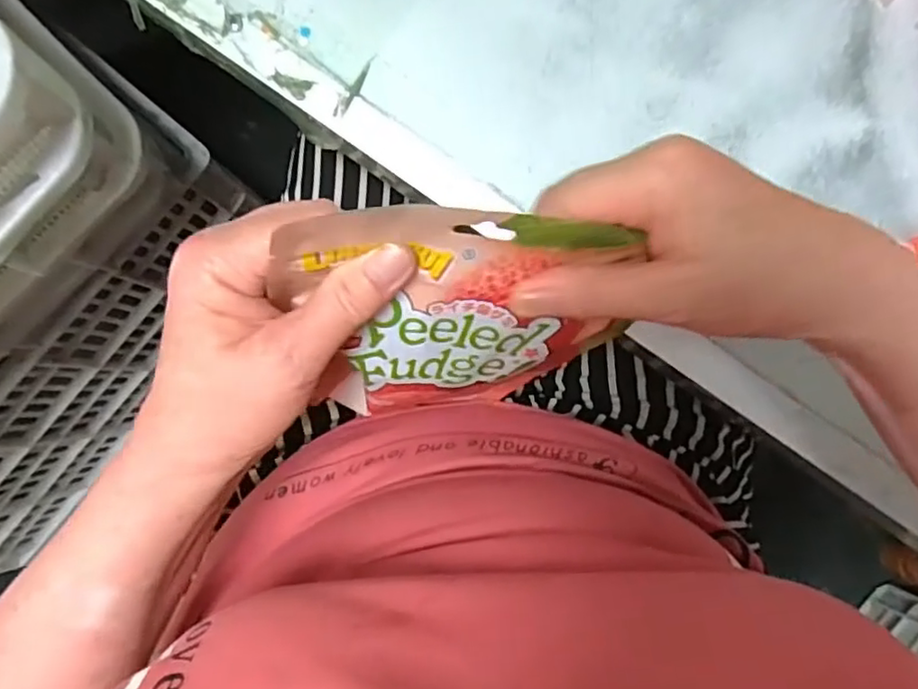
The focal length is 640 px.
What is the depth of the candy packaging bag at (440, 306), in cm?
26.3
